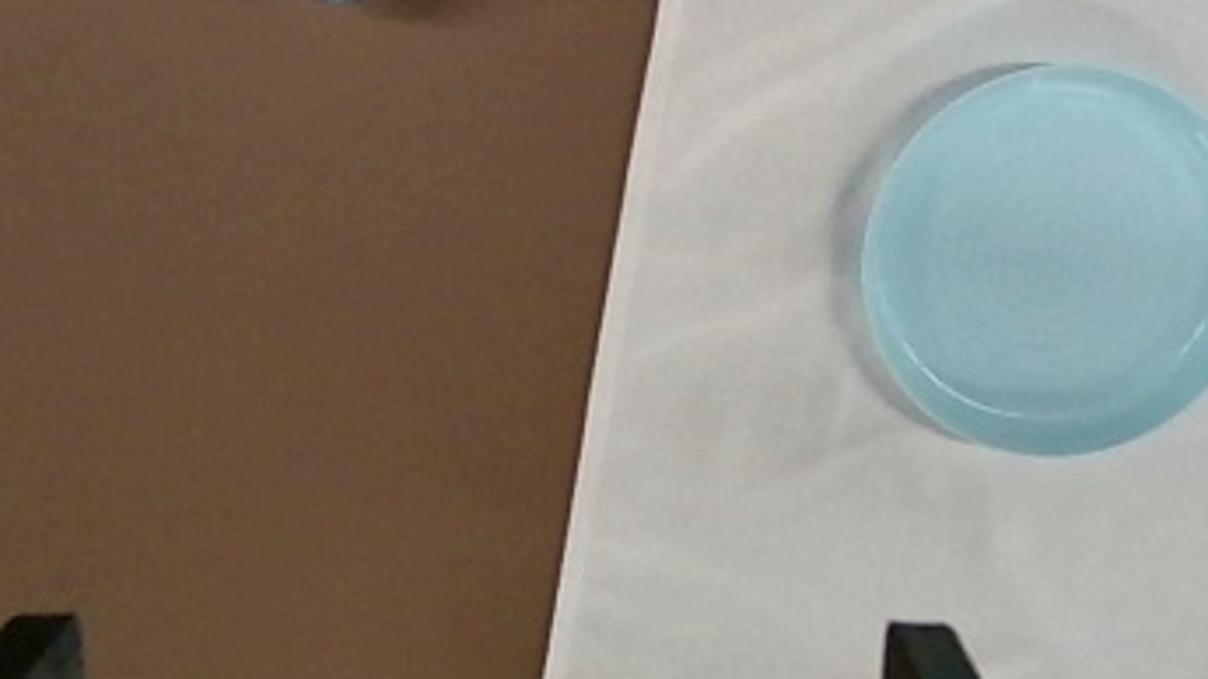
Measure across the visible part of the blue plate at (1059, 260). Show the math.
True span: about 18.2 cm
Edge pixels: (1021, 454), (1097, 73)
Span in pixels = sqrt((1097 - 1021)^2 + (454 - 73)^2) = 389 px
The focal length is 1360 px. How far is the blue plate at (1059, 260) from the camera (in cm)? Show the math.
Distance = focal length * true span / span in pixels = 1360 * 18.2 / 389 = 63.6 cm
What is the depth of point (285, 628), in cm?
66.4
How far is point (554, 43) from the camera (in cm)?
63.0
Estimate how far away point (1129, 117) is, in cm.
62.3
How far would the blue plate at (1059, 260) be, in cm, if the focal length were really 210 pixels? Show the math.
Distance = focal length * true span / span in pixels = 210 * 18.2 / 389 = 9.8 cm
